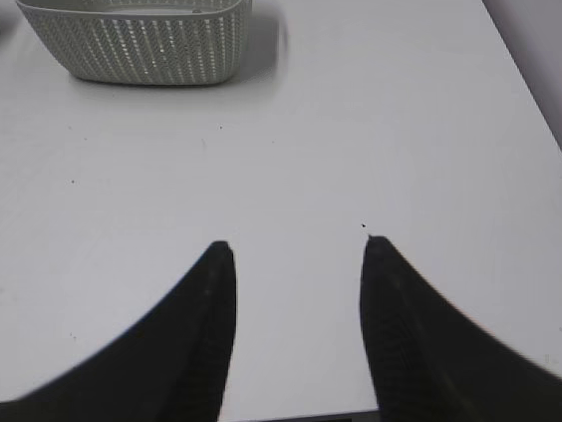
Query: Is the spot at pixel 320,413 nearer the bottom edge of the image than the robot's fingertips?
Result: Yes.
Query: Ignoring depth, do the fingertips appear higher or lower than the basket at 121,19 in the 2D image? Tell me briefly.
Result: The fingertips are lower in the 2D image.
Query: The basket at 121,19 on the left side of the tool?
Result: yes
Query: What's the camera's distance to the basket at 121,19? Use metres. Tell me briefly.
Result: The camera sees the basket at 121,19 at a depth of 0.40 m.
